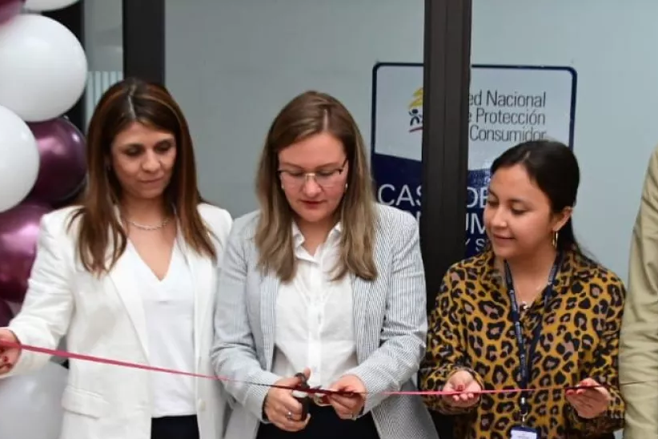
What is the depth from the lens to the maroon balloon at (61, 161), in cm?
243.4
